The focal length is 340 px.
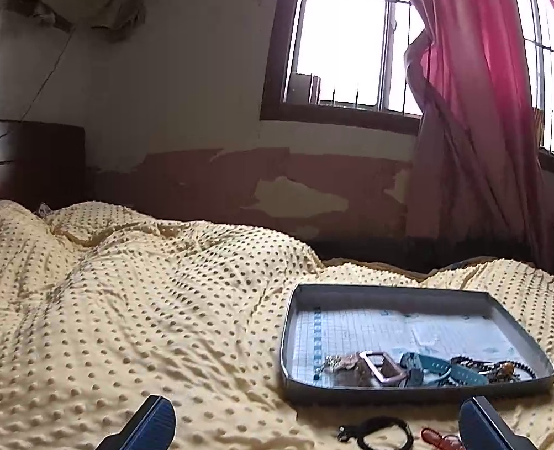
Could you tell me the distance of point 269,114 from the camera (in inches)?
54.09

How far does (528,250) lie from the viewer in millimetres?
1107

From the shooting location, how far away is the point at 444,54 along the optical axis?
1213 mm

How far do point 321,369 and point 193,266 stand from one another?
35.6 cm

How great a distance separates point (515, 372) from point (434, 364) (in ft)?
0.433

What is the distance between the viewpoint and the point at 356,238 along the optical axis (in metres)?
1.365

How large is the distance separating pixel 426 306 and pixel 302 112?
3.406 feet

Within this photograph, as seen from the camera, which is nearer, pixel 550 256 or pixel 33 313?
pixel 33 313

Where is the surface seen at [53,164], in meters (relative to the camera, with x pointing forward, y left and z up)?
(1.239, 0.965, 0.320)

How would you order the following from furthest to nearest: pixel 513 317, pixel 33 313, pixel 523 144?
pixel 523 144 > pixel 513 317 > pixel 33 313

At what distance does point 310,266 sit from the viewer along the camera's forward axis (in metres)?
0.737

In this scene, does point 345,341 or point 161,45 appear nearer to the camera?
point 345,341

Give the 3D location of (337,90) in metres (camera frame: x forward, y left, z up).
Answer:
(1.427, -0.249, 0.614)

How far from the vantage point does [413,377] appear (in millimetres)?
307

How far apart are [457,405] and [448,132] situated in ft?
3.962

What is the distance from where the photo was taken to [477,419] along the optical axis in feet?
0.255

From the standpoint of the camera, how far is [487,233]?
1213 mm

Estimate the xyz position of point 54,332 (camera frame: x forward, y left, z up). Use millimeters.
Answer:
(316, 260, -104)

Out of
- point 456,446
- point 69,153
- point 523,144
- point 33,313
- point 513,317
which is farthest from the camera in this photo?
point 69,153

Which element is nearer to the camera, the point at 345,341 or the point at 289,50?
the point at 345,341

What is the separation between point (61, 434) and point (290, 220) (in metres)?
1.247

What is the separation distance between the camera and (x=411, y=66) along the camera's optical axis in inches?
49.96

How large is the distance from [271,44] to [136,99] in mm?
650
